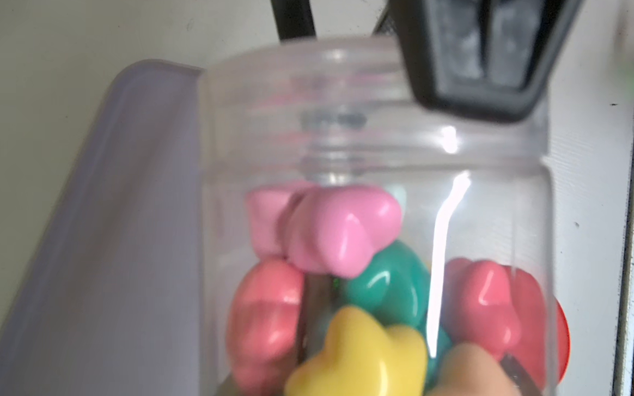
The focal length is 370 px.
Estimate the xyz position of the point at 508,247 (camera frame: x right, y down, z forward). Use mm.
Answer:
(35, 8, 61)

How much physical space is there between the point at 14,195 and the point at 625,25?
64.8 cm

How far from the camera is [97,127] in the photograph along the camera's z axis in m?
0.37

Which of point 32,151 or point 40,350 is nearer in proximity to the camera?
point 40,350

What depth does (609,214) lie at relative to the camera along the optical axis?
1.046 ft

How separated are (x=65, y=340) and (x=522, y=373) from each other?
35.7 cm

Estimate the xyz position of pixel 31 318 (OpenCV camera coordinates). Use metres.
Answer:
(-0.216, 0.086, 0.336)

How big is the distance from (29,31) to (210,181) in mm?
461

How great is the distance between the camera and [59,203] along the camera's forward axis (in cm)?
35.5

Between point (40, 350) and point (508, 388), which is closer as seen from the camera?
point (508, 388)

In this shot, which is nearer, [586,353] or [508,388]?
[508,388]

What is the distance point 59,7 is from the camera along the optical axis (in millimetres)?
413

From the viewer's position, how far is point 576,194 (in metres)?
0.33

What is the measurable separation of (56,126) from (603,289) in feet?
1.72

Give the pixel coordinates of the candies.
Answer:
[356, 387]

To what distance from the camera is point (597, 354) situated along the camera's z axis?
11.51 inches

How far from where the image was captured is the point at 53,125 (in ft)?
1.24

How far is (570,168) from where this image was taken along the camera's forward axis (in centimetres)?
33.3
